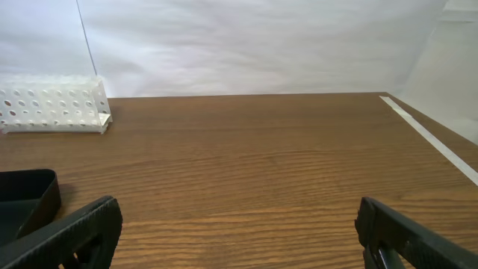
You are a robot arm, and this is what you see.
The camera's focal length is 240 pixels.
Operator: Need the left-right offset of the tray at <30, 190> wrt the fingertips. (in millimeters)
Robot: left 273 mm
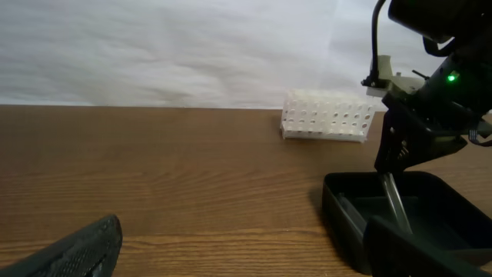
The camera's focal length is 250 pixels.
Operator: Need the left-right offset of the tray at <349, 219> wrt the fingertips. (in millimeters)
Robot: right 123 mm
